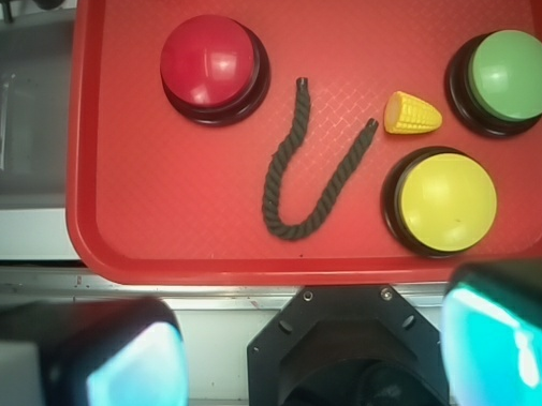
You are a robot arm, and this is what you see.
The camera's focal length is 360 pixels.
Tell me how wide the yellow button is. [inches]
2.8

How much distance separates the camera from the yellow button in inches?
9.9

